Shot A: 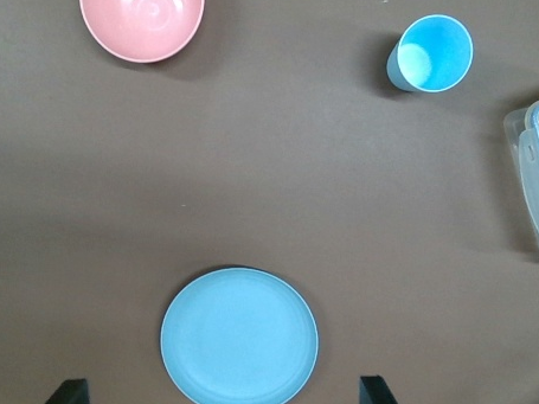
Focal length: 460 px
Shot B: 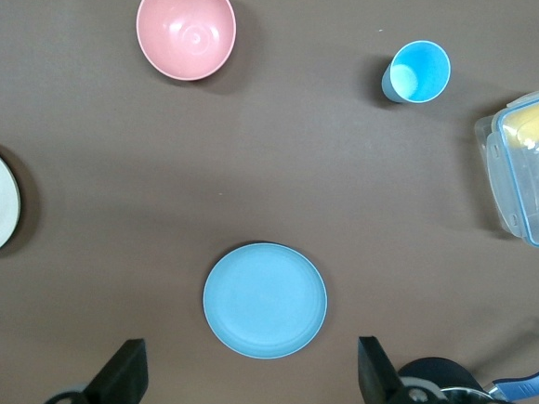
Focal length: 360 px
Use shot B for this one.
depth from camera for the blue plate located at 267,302 599mm
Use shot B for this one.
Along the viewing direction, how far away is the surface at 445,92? 538mm
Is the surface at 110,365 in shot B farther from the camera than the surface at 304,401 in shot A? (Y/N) N
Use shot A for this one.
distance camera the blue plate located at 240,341 597mm
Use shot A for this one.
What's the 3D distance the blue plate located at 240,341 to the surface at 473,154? 378mm
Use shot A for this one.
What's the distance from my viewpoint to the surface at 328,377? 607mm
